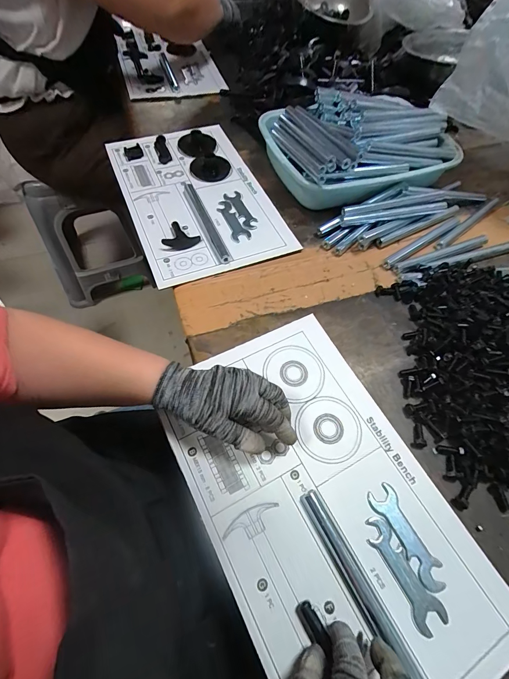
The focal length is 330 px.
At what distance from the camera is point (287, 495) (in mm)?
326

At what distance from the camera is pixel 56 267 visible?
130.3 cm

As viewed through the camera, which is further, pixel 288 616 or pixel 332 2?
pixel 332 2

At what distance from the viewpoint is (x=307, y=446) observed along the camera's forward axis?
0.351 m

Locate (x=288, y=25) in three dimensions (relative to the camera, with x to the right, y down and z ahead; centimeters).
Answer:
(8.1, -74.4, 77.3)

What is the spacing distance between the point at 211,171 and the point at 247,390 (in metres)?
0.437

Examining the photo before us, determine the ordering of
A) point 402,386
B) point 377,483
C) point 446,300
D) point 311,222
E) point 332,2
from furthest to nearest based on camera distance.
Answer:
point 332,2, point 311,222, point 446,300, point 402,386, point 377,483

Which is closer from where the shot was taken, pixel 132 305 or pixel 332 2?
pixel 332 2

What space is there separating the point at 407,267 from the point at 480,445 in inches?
10.34

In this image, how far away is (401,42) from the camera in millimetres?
815

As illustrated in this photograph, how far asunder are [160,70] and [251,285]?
0.669 m

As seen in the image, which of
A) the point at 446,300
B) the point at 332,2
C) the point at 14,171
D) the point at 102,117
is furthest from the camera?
the point at 14,171

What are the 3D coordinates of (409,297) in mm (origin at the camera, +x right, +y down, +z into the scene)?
(221, -59, 463)

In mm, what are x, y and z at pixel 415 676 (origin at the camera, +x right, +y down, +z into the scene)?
(129, 269, 260)

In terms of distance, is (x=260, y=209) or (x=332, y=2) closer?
(x=260, y=209)

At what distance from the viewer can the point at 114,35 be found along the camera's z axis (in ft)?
2.555

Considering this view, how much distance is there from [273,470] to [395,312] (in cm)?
27.3

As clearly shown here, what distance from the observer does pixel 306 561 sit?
0.300 meters

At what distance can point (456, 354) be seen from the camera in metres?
0.388

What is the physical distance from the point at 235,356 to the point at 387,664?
0.292m

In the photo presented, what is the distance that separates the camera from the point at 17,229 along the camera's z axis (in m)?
1.564

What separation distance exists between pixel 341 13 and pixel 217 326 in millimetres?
976

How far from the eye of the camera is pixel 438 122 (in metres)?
0.561
